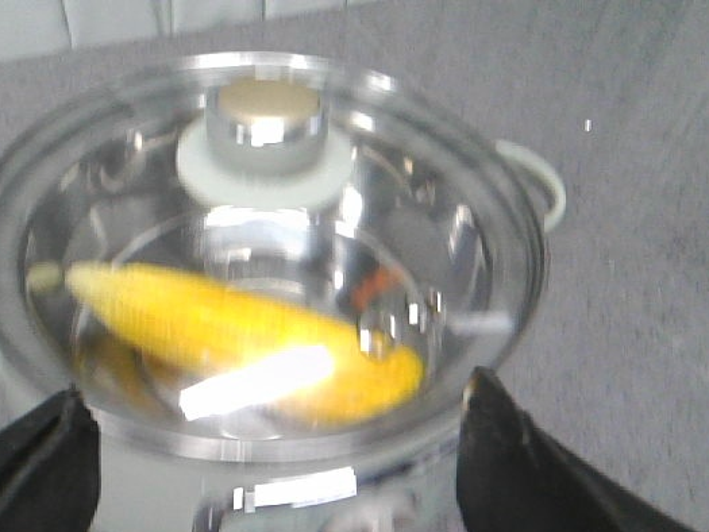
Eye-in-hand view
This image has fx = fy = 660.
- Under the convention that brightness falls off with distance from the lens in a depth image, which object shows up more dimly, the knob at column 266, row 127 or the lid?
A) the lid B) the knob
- A
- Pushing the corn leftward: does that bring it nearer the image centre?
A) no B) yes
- A
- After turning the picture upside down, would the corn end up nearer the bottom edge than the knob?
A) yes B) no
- B
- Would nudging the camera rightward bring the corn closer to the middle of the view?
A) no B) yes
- A
